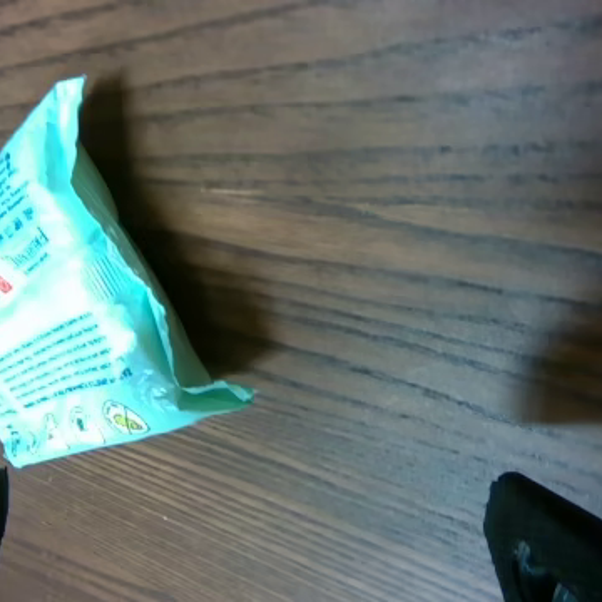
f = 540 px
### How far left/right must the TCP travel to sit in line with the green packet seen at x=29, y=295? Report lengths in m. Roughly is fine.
0.05 m left

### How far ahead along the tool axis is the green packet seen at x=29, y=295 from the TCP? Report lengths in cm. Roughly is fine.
About 5 cm

